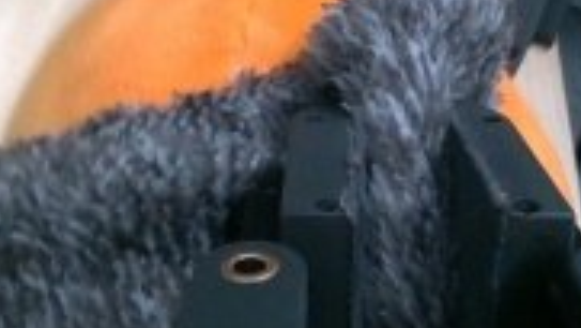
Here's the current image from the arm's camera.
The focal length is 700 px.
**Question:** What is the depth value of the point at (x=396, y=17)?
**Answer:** Approximately 103 millimetres.

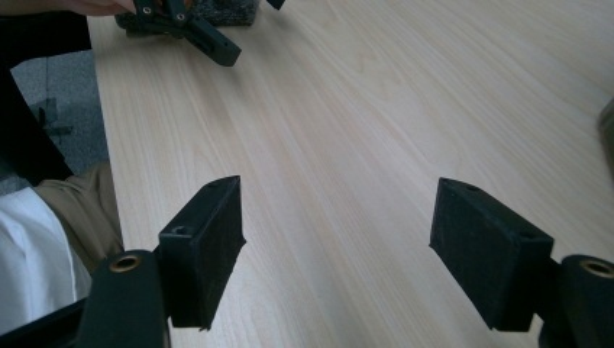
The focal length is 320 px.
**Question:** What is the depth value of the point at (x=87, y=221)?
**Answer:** Approximately 323 millimetres.

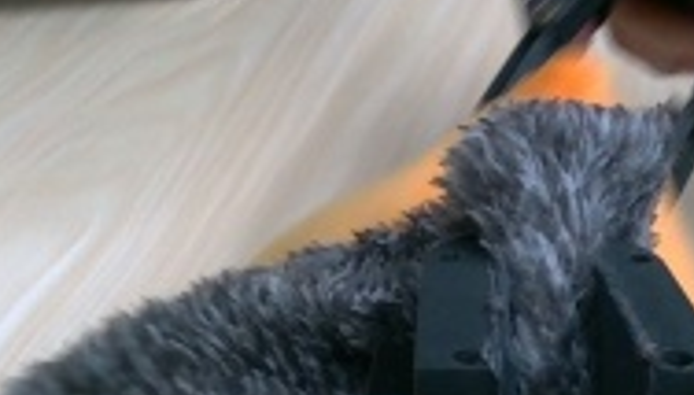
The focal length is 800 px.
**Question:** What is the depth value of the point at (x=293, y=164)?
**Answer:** Approximately 327 millimetres.

